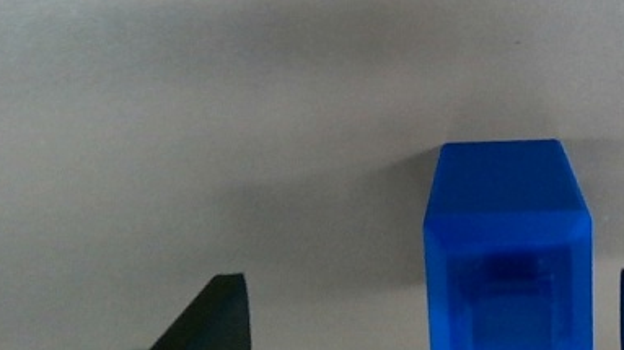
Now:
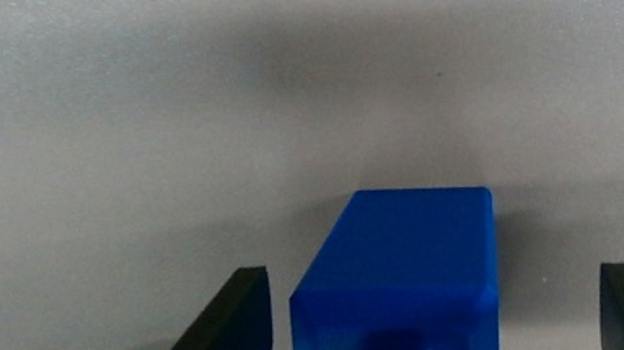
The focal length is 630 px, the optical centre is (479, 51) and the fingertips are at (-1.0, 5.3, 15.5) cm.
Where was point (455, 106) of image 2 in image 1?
[532, 70]
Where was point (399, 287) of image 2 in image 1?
[511, 214]
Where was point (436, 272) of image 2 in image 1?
[538, 202]
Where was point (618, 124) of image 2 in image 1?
out of view
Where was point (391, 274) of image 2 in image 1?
[500, 205]
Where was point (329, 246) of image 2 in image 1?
[441, 184]
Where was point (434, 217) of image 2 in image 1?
[521, 163]
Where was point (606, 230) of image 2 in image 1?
out of view
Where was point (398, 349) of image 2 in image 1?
[515, 260]
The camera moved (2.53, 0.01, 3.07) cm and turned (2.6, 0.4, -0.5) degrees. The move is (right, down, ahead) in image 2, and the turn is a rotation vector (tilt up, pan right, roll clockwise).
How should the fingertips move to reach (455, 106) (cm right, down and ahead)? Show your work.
Same point in image 1: (532, 70)
Lens distortion: small
With the camera's turn undone = (532, 70) rotated by (-2.6, -0.4, 0.5) degrees = (527, 99)
Disparity in x = 527 − 455 = 72 px
Pixels from centre = 527 − 479 = 48 px
Depth = (focal length × move right − pixels from centre × move ahead) ÷ disparity = (630 × 2.53 − 48 × 3.07) ÷ 72 = (1593.9 − 147.36) ÷ 72 = 1446.54 ÷ 72 = 20.1 cm
Right of the camera = (x − centre x) × depth ÷ focal length = (455 − 479) × 20.1 ÷ 630 = -0.8 cm
Down from the camera = (y − centre y) × depth ÷ focal length = (106 − 51) × 20.1 ÷ 630 = 1.8 cm
Offset = (right, down, depth) − fingertips = (-0.8, 1.8, 20.1) − (-1.0, 5.3, 15.5) = (0.2, -3.5, 4.6) cm
Would closing now pinch that exact spot? no
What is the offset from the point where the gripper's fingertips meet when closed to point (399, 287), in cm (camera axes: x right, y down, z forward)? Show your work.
Same point in image 1: (511, 214)
Lens distortion: small
With the camera's turn undone = (511, 214) rotated by (-2.6, -0.4, 0.5) degrees = (505, 245)
Disparity in x = 505 − 399 = 106 px
Pixels from centre = 505 − 479 = 26 px
Depth = (focal length × move right − pixels from centre × move ahead) ÷ disparity = (630 × 2.53 − 26 × 3.07) ÷ 106 = (1593.9 − 79.82) ÷ 106 = 1514.08 ÷ 106 = 14.3 cm
Right of the camera = (x − centre x) × depth ÷ focal length = (399 − 479) × 14.3 ÷ 630 = -1.8 cm
Down from the camera = (y − centre y) × depth ÷ focal length = (287 − 51) × 14.3 ÷ 630 = 5.4 cm
Offset = (right, down, depth) − fingertips = (-1.8, 5.4, 14.3) − (-1.0, 5.3, 15.5) = (-0.8, 0.1, -1.2) cm
Would closing now pinch that exact spot? yes
